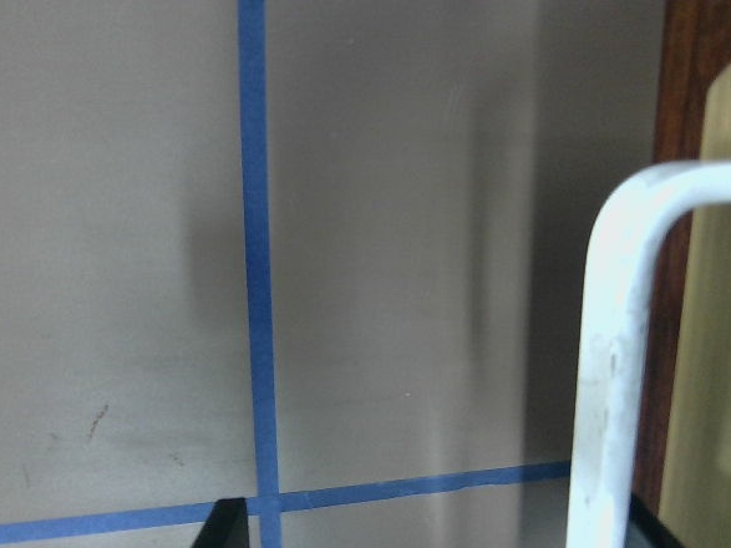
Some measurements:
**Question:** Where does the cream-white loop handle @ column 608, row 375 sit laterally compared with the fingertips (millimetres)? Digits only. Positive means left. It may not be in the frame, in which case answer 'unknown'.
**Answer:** -40

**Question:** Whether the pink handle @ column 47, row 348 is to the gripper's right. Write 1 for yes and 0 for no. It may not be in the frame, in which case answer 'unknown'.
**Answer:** unknown

